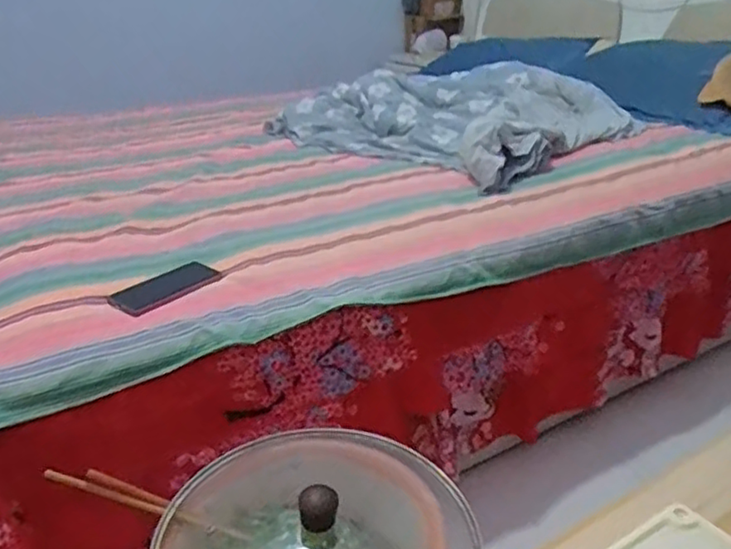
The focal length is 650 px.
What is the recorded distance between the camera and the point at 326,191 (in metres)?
1.42

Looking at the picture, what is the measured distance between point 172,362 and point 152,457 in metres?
0.14

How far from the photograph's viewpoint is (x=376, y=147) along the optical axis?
67.21 inches

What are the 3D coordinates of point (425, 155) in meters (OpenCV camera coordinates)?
(0.144, -0.285, 1.561)

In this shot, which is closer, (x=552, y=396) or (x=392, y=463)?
(x=392, y=463)

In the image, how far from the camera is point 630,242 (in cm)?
131.0

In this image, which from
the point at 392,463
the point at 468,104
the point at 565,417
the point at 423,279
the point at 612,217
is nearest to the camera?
the point at 392,463

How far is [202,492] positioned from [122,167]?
1133 mm

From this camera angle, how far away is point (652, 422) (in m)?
1.45

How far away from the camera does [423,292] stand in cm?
108.0

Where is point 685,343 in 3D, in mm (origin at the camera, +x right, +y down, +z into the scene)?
(743, 161, 1512)

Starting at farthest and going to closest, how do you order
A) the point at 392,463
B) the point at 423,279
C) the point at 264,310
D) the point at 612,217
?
the point at 612,217 → the point at 423,279 → the point at 264,310 → the point at 392,463

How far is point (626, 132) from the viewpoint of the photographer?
1739 mm

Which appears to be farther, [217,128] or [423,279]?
[217,128]

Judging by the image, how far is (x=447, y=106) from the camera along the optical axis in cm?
183.7

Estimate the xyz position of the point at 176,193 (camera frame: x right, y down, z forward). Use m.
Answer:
(-0.411, -0.176, 1.420)

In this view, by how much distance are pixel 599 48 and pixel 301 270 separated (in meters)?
1.90

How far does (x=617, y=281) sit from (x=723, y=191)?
0.35 m

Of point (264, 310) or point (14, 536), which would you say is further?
point (264, 310)

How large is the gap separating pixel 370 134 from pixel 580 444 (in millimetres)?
934

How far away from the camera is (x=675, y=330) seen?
146.6cm

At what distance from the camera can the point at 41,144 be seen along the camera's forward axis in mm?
1882

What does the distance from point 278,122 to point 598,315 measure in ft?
3.52
